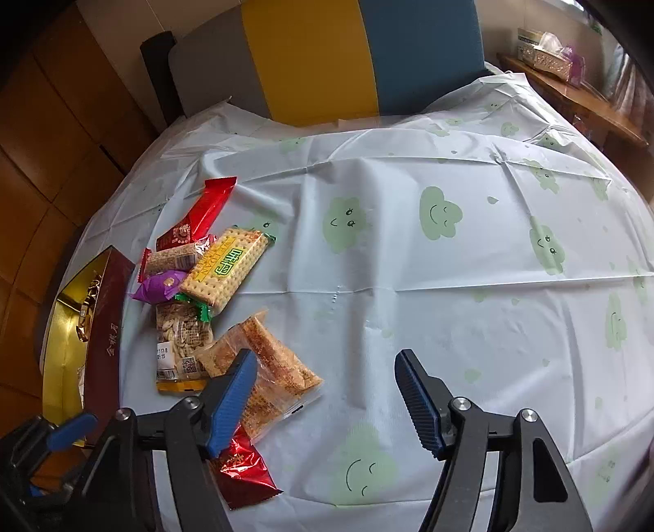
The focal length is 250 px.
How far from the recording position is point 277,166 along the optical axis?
1.003 feet

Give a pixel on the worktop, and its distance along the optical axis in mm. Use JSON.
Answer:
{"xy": [408, 254], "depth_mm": 208}

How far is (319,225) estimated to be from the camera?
24.3 centimetres

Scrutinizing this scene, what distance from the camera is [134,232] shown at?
0.345 metres

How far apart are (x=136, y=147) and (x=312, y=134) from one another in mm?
1078

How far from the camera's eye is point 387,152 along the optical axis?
271 millimetres

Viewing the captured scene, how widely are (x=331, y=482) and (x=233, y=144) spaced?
0.582 metres

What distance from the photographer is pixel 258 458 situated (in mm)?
142

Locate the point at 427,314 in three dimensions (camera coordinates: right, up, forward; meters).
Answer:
(0.079, -0.022, 0.182)

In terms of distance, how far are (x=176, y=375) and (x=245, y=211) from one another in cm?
19.6

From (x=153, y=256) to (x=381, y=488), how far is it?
31.8 centimetres

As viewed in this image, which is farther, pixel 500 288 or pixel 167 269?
pixel 167 269

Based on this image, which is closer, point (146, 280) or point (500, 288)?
point (500, 288)

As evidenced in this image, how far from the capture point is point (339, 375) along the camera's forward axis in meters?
0.175

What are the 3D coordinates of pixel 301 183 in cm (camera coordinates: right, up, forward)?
(-2.8, 11.9, 27.7)

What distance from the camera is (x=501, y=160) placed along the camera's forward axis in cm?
23.2

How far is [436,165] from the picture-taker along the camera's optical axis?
0.812 ft

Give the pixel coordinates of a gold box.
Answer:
[66,327]

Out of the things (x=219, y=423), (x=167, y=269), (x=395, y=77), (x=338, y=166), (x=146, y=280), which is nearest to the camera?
(x=219, y=423)
